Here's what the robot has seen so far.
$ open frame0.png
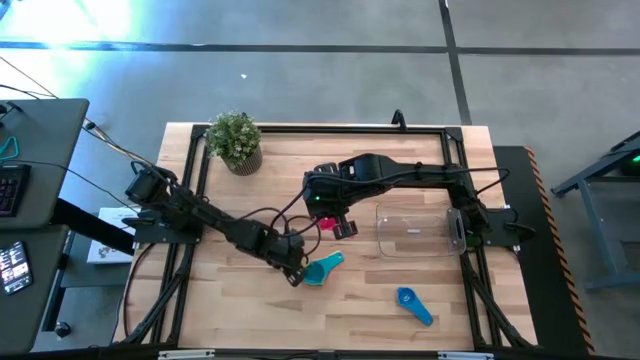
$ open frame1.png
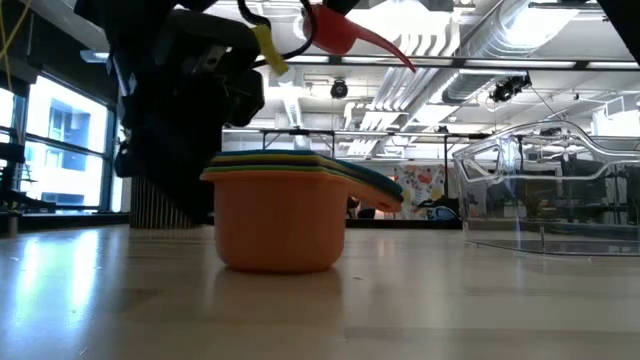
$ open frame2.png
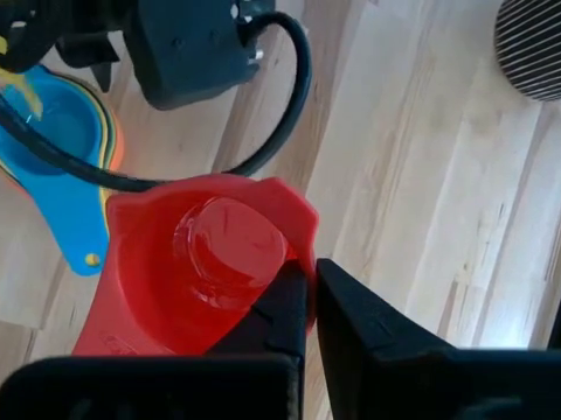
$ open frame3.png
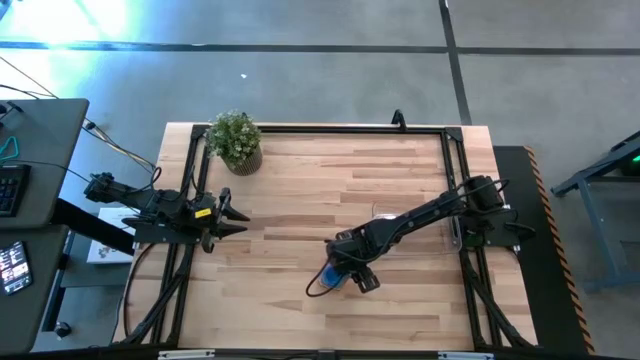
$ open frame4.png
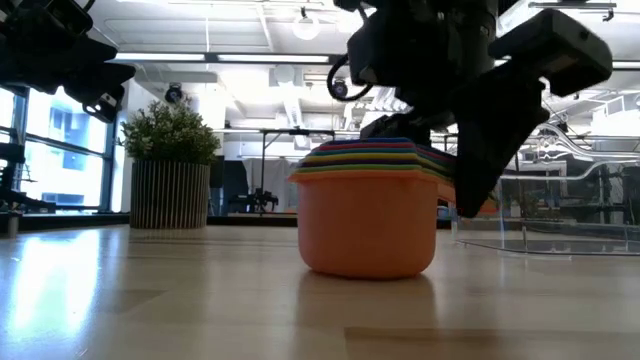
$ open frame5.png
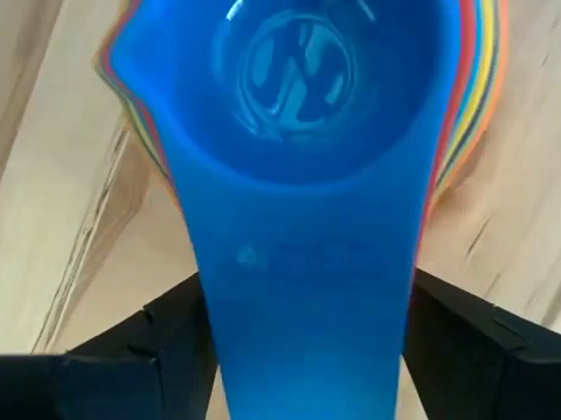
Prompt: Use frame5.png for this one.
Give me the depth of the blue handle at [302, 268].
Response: 7.3 cm.

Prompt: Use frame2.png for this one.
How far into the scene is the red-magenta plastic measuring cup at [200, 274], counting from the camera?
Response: 12.1 cm.

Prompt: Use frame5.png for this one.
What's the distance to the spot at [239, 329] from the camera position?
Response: 7.8 cm.

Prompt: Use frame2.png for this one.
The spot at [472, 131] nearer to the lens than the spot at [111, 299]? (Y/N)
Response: N.

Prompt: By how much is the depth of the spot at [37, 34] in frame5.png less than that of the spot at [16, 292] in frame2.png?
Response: 15.6 cm.

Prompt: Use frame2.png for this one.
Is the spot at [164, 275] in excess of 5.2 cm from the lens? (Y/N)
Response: Y.

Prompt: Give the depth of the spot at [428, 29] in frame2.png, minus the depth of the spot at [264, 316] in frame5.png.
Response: 29.9 cm.

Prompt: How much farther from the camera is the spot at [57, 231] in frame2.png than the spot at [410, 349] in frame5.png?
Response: 16.6 cm.

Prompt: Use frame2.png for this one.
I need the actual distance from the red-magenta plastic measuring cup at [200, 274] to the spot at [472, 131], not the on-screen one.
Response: 36.6 cm.

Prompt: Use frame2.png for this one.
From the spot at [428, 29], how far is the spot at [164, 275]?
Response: 37.5 cm.

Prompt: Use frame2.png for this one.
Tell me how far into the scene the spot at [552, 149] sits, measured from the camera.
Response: 41.5 cm.

